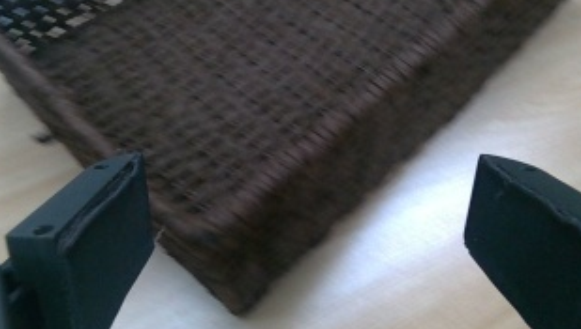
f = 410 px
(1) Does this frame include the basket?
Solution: yes
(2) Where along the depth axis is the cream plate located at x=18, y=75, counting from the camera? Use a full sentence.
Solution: I can't tell, because I don't see any cream plate.
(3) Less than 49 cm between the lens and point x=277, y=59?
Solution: yes
